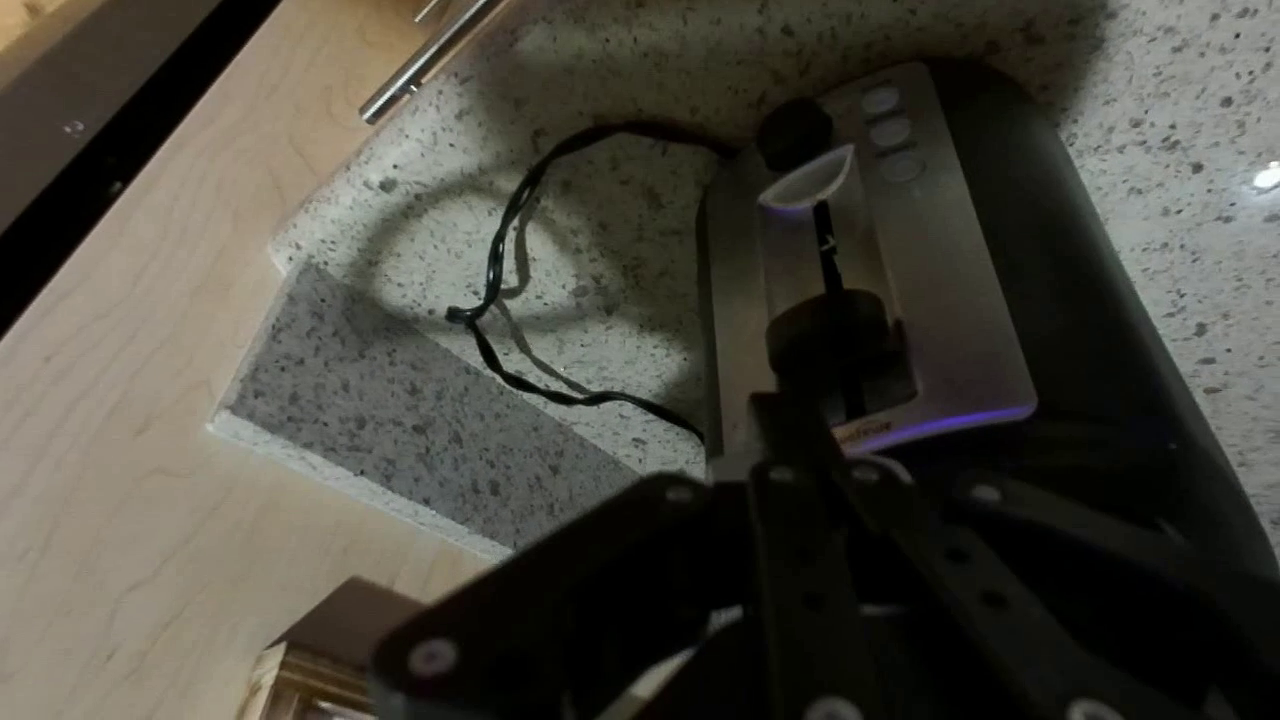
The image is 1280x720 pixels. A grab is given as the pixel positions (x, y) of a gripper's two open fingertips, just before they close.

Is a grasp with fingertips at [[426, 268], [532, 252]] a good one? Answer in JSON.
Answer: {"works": true}

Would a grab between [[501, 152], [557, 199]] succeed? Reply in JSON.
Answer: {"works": true}

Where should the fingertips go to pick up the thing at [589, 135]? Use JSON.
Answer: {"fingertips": [[502, 156], [553, 199]]}

